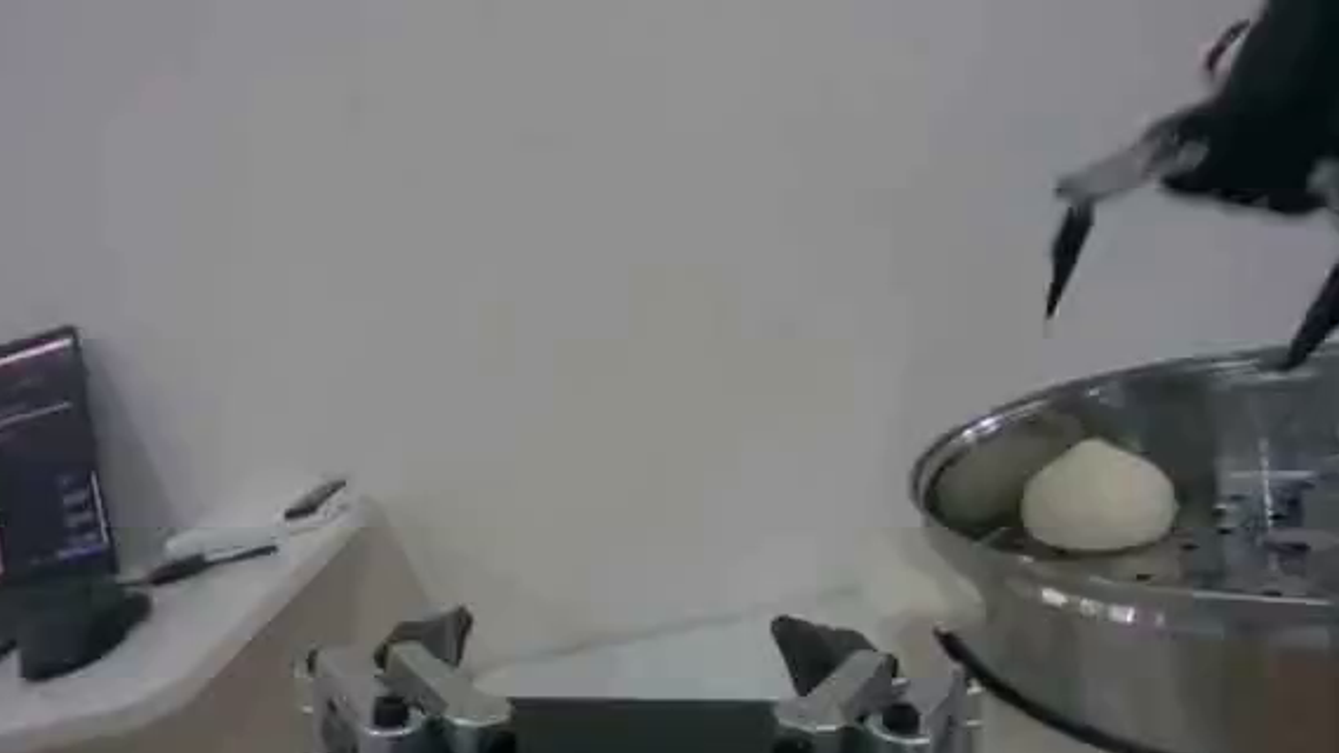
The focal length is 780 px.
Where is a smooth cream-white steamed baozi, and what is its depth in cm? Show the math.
Pixel: (1100, 497)
Opposite edges: (1098, 441), (1098, 551)
Size in pixels = 551 − 441 = 110 px
Real size ≈ 6.4 cm
Distance from the camera = focal length × real size ÷ size in pixels = 780 × 6.4 ÷ 110 = 45.4 cm
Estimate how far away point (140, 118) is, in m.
0.74
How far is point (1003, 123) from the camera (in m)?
0.63
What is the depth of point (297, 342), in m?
0.77
